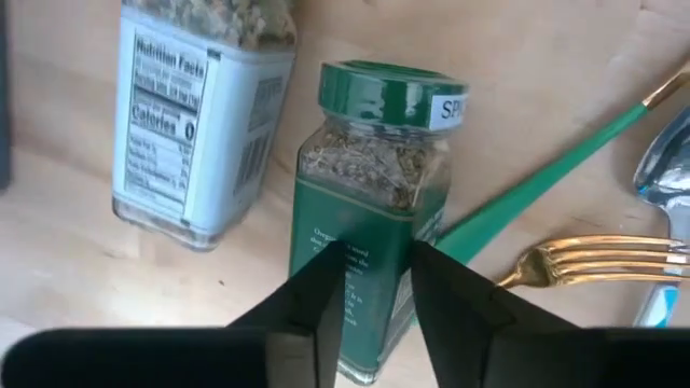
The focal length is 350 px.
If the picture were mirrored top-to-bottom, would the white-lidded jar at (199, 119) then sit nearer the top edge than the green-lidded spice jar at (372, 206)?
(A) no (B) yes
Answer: (A) no
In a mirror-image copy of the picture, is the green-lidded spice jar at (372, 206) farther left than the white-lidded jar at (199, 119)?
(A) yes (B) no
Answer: (A) yes
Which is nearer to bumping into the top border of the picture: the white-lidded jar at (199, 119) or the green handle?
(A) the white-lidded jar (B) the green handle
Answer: (A) the white-lidded jar
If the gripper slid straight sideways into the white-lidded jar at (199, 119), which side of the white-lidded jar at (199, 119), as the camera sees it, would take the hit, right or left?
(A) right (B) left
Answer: (A) right
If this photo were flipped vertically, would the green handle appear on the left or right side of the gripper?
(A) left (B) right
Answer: (B) right
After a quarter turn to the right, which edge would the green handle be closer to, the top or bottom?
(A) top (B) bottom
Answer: (B) bottom
